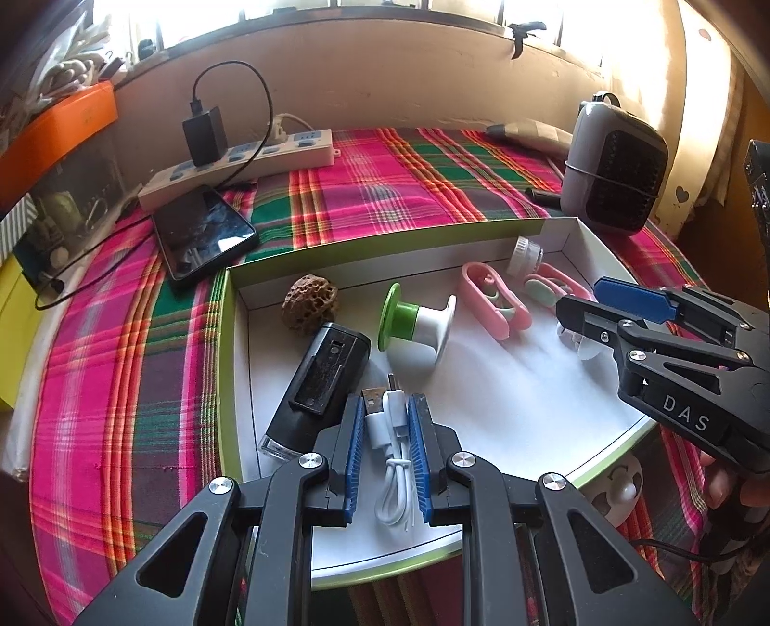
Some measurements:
Q: Should I tell a person facing the camera to turn to their left from the black flashlight to find the phone? Return JSON.
A: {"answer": "no"}
Q: Which statement about distance from the camera is false: the black flashlight is nearer or the power strip is nearer? Return JSON.
A: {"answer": "the power strip is nearer"}
Q: If the arm must stay on the far side of the phone from the black flashlight, which side of the phone should it be on, left or right? Return JSON.
A: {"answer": "left"}
